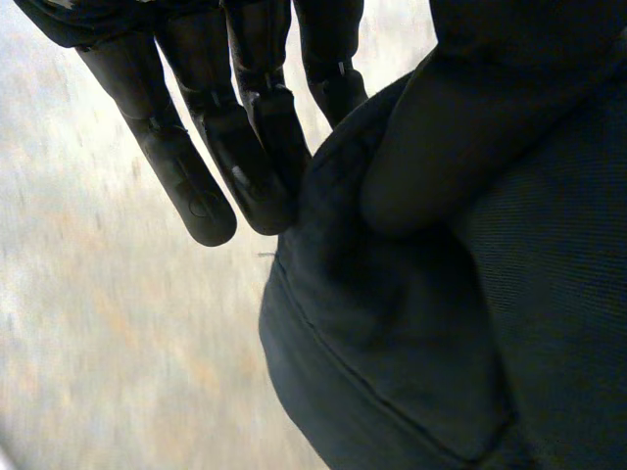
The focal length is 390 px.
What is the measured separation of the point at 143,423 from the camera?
0.534 meters

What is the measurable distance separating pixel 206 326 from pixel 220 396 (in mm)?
100

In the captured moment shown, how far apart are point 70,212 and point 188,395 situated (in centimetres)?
35.5

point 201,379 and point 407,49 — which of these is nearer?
point 201,379

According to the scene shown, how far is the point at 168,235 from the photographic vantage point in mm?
605

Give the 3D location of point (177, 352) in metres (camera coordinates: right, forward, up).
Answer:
(-0.199, 0.557, -0.166)

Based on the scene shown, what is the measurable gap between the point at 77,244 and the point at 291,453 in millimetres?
456

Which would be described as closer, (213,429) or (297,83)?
(213,429)

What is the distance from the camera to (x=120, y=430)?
0.533 m

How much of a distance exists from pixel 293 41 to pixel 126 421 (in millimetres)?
673

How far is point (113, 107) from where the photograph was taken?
67.5 centimetres

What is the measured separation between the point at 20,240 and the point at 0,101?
277mm

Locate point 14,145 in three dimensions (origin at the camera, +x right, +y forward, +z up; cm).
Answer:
(-52.3, 66.4, 16.2)

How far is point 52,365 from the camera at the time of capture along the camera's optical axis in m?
0.561

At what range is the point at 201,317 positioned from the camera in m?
0.569

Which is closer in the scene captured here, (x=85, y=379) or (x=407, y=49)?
(x=85, y=379)

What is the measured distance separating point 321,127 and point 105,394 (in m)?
0.523

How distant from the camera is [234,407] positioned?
0.534 meters

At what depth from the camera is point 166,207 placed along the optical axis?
618mm

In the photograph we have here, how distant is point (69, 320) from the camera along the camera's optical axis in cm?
57.8

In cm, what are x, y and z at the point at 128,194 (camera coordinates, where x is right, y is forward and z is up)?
(-30.5, 62.8, 7.2)
